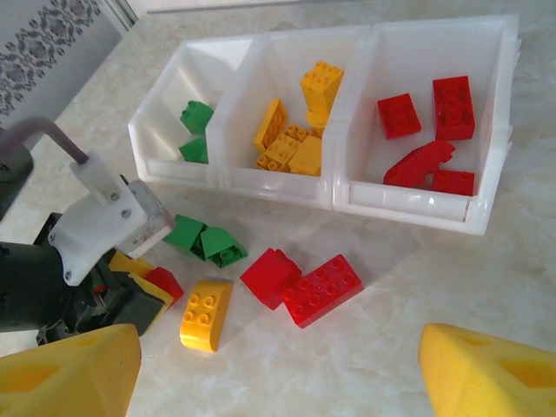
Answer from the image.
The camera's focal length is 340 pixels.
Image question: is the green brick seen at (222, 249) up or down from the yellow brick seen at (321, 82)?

Down

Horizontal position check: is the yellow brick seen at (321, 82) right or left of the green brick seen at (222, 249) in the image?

Right

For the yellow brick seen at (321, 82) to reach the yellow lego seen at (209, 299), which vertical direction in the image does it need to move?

Down

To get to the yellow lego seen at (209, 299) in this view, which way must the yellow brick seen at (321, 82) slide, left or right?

Left

